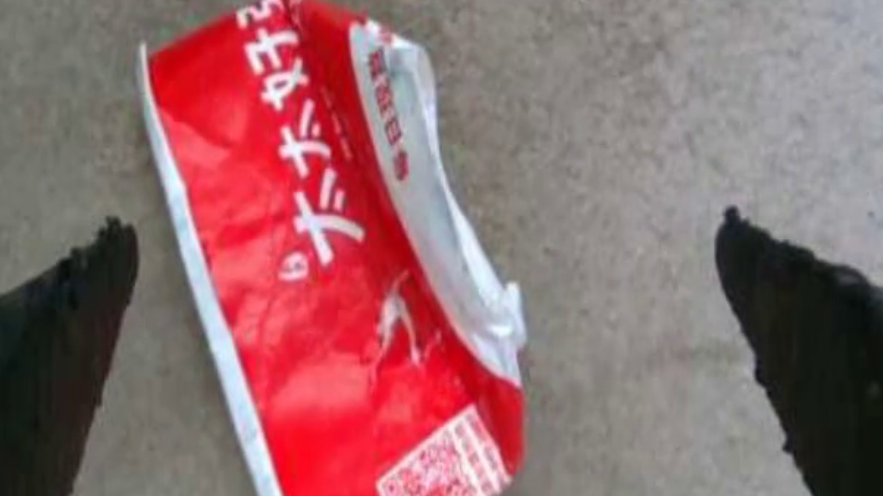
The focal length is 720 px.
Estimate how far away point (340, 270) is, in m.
0.235
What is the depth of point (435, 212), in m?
0.210
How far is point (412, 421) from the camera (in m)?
0.223
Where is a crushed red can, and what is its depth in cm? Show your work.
Position in the image: (360, 319)
Endpoints: (212, 350), (485, 257)
Apparent size = √((485 - 212)² + (350 - 257)²) = 288 px
Actual size ≈ 8.8 cm
Depth = focal length × actual size / apparent size = 720 × 8.8 / 288 = 22.0 cm
